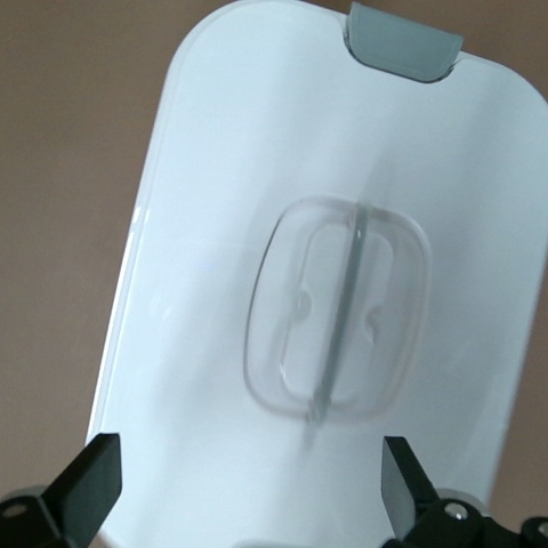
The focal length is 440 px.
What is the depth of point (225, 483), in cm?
24.8
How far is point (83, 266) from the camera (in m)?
0.371
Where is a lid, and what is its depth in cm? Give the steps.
Position in the image: (335, 259)
Opposite edges: (125, 256), (525, 344)
Span in the image = √((525 - 125)² + (344 - 256)²) = 410 px
Physical span ≈ 24.9 cm
Distance = focal length × physical span / span in the image = 440 × 24.9 / 410 = 26.7 cm
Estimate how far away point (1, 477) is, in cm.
37.1
